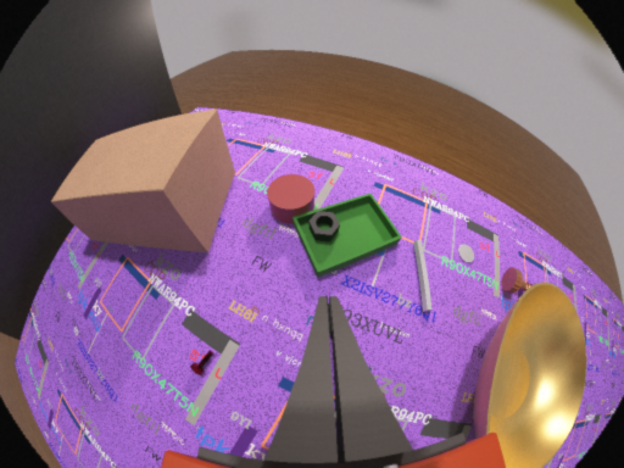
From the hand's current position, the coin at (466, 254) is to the right.
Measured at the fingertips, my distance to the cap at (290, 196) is 11.5 cm.
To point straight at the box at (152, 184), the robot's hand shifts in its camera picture up.
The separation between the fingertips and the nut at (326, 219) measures 10.0 cm.
